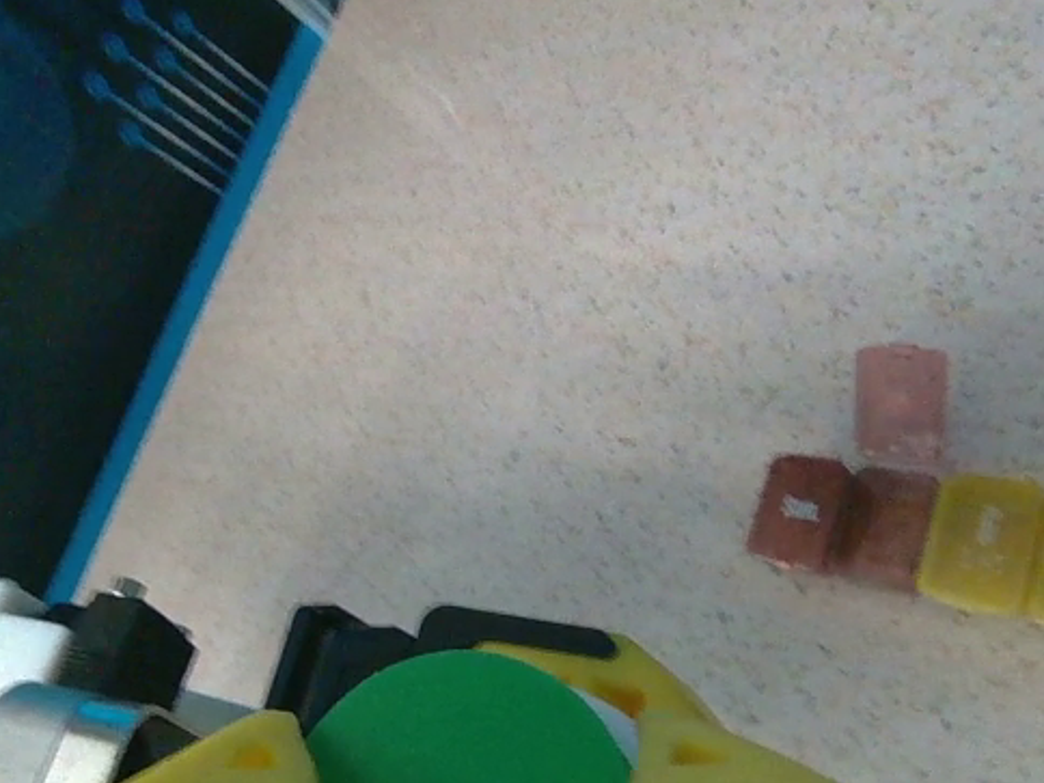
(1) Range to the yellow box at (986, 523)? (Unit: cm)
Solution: 24.9 cm
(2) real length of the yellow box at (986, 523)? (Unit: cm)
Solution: 4.0 cm
